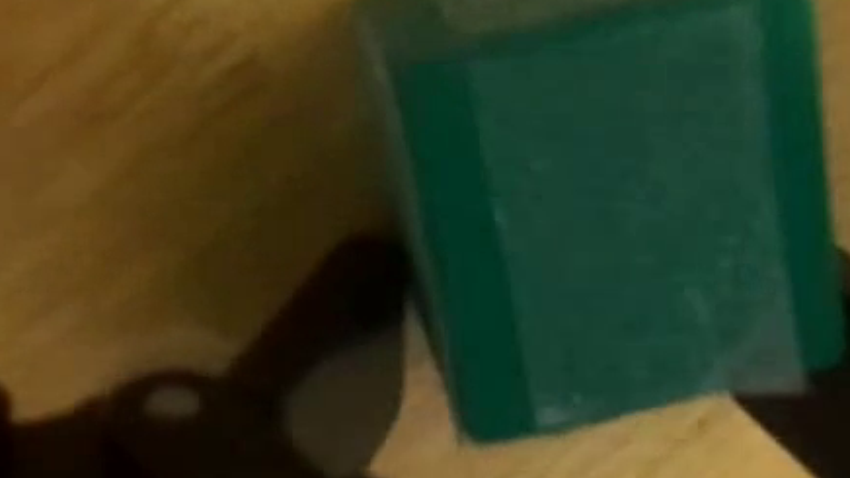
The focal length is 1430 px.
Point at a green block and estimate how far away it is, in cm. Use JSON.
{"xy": [587, 69], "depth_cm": 12.0}
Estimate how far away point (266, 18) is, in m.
0.148
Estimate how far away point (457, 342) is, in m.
0.130
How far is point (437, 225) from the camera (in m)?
0.125
